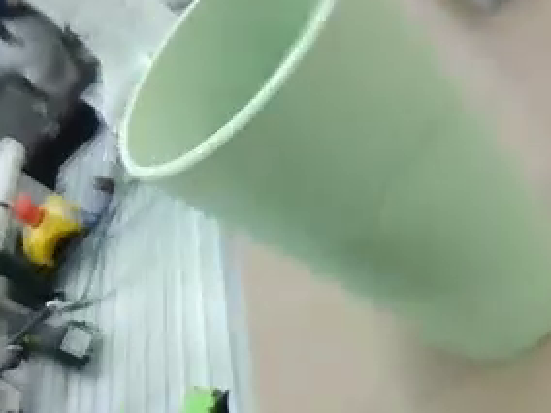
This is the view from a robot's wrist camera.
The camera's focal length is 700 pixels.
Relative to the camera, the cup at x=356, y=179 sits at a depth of 7.0 inches.
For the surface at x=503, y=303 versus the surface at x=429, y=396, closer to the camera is the surface at x=503, y=303.
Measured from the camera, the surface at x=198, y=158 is 6.5 inches away.
